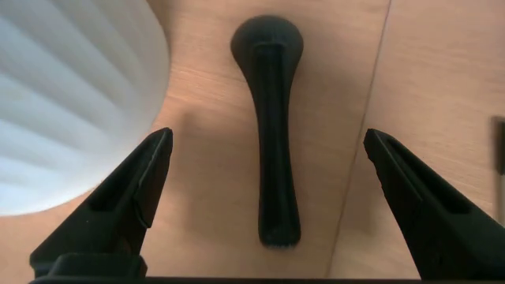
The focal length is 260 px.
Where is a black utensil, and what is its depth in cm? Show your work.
Position in the image: (268, 125)
Opposite edges: (262, 16), (296, 243)
Size in the image = sqrt((296 - 262)^2 + (243 - 16)^2) = 230 px
Real size ≈ 14.2 cm
Distance = focal length * real size / size in the image = 260 * 14.2 / 230 = 16.1 cm
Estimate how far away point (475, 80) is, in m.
0.158
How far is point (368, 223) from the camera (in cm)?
14.1
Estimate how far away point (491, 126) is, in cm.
15.0
